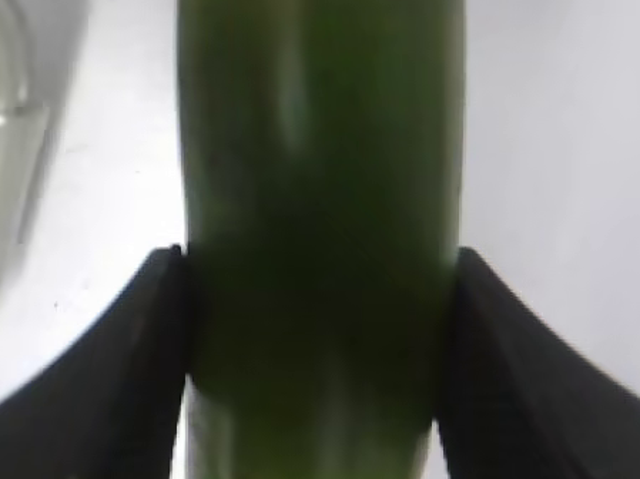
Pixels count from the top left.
### How far is the fingertip position from the held cucumber at 318,90?
4.9 cm.

